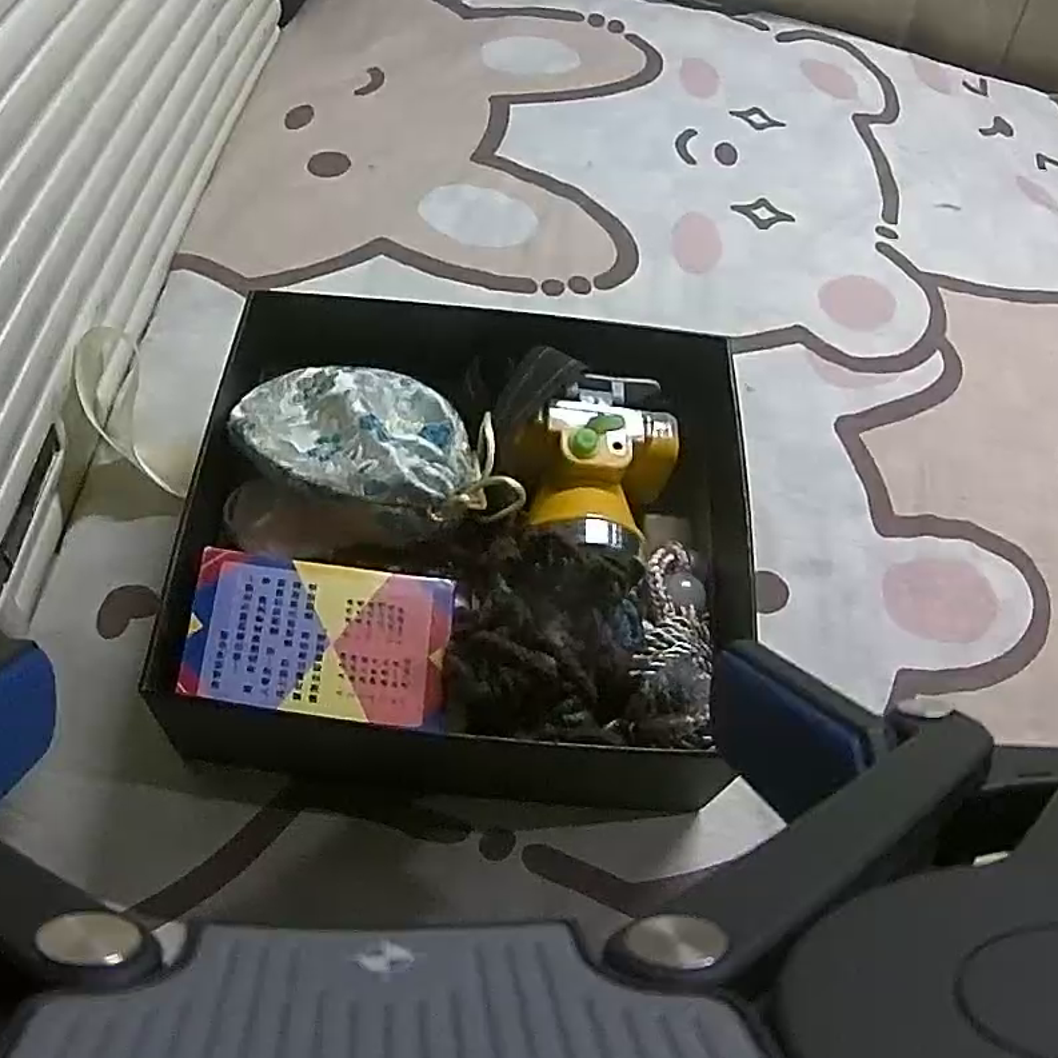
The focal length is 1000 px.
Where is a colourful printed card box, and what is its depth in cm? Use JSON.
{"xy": [319, 634], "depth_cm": 32.8}
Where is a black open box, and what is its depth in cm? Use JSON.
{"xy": [727, 487], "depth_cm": 35.7}
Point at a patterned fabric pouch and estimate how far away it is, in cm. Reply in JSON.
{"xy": [348, 440], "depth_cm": 35.5}
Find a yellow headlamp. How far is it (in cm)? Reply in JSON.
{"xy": [602, 470], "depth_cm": 36.3}
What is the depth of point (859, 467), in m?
0.425
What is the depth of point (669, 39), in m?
0.644
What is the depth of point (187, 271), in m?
0.510
